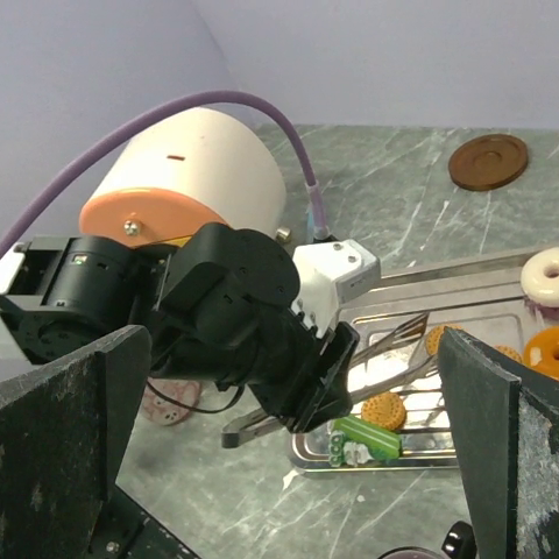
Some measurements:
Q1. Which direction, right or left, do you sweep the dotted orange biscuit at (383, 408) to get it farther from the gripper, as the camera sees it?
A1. Right

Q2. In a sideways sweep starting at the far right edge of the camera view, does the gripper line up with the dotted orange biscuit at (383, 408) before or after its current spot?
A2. Before

